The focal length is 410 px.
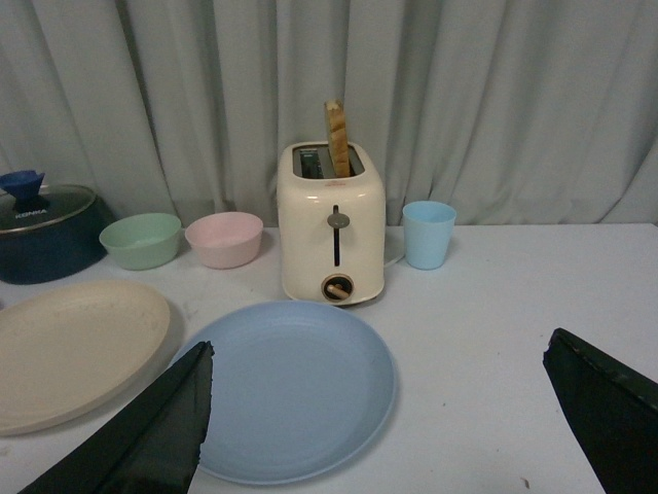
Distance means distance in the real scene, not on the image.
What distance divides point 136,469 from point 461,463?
352mm

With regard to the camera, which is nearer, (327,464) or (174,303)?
(327,464)

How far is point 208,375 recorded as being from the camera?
3.85 inches

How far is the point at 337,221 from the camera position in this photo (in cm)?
45.2

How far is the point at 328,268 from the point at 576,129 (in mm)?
460

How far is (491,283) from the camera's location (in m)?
0.585

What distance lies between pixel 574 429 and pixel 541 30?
0.632m

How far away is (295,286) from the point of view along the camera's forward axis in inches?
20.27

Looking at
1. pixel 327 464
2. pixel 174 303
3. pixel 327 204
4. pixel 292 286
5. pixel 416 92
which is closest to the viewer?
pixel 327 464

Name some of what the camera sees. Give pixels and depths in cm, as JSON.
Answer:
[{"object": "blue plate", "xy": [293, 386], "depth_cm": 42.0}, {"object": "pale cup", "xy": [429, 233], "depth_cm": 58.1}, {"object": "cream toaster", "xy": [331, 237], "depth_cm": 47.3}]

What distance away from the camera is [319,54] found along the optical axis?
0.563 metres

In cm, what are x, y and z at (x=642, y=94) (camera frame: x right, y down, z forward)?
(46.6, -23.5, 60.4)

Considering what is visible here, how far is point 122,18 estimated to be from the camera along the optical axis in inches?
22.35

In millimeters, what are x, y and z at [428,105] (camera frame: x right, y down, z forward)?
(145, -214, 598)

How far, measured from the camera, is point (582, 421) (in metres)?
0.087

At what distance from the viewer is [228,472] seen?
0.330 m

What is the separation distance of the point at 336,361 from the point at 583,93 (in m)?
0.533

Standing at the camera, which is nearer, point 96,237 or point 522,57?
point 522,57
